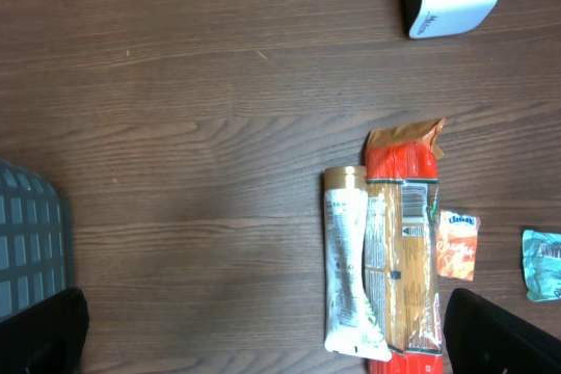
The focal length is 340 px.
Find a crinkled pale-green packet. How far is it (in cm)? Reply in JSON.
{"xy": [556, 254], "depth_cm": 39.2}
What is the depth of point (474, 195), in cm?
41.4
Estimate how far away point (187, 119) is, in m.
0.425
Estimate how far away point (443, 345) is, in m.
0.086
